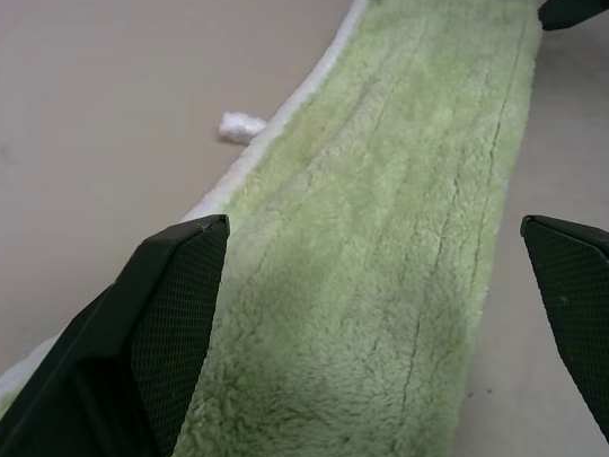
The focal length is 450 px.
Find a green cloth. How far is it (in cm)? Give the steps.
Location: (365, 214)
Edge pixels: (229, 199), (491, 257)
Size in pixels = sqrt((491 - 229)**2 + (257 - 199)**2) = 268 px
Actual size ~ 10.5 cm
Depth = focal length * actual size / size in pixels = 450 * 10.5 / 268 = 17.6 cm
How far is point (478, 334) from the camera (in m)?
0.15
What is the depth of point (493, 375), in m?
0.14
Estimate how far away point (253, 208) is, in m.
0.17
